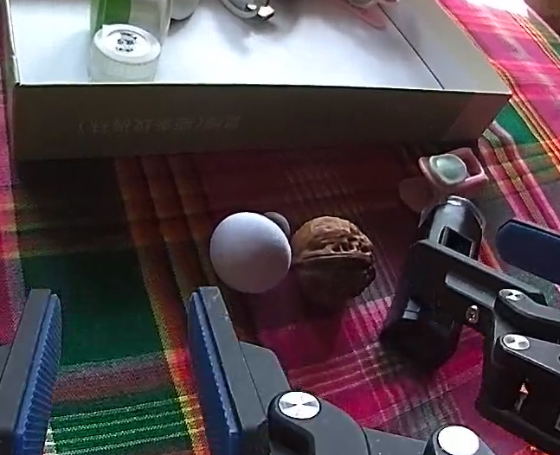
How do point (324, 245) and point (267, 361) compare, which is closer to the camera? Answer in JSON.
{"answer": "point (267, 361)"}
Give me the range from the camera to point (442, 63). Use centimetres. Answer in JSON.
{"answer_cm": 29.4}
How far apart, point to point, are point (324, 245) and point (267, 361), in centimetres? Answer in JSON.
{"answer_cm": 7.3}
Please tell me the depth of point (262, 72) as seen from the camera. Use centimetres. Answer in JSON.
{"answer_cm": 24.0}
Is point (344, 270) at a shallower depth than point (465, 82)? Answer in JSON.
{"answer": true}
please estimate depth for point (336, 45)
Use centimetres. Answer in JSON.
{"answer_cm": 27.9}
